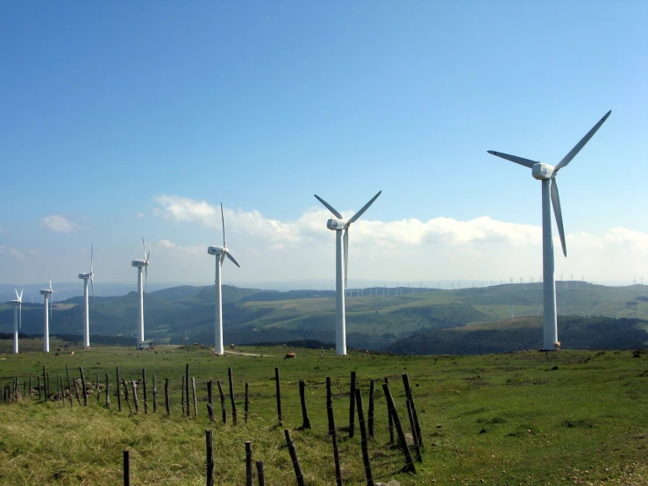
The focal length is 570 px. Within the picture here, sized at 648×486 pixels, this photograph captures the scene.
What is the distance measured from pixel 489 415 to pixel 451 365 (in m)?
26.7

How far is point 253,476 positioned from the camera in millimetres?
18547

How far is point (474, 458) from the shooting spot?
2127cm

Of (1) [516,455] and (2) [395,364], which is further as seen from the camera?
(2) [395,364]

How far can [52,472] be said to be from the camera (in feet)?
58.5

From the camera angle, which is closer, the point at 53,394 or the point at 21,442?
the point at 21,442

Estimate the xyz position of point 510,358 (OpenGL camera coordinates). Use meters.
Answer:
(18.41, -11.37, -56.25)

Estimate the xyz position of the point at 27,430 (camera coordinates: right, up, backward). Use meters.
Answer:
(-11.47, -7.25, -22.09)

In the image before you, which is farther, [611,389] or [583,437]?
[611,389]

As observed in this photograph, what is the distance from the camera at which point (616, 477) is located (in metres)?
17.0

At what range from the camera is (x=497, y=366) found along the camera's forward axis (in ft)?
164

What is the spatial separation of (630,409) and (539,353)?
110ft

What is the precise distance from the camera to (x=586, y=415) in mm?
26156

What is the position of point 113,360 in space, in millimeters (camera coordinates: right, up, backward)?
(-27221, -15141, -73812)

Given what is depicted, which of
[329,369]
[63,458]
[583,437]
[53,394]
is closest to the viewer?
[63,458]

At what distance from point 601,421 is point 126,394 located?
2467 centimetres

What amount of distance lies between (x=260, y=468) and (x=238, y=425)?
12268 mm

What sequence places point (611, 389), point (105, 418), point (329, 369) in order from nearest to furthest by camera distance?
point (105, 418) < point (611, 389) < point (329, 369)

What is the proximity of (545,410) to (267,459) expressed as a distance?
14.8 meters

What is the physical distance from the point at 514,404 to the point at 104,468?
813 inches

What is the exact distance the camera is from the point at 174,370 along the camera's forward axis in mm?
57125

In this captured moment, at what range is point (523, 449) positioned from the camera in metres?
21.8

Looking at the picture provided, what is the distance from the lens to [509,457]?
20906 mm
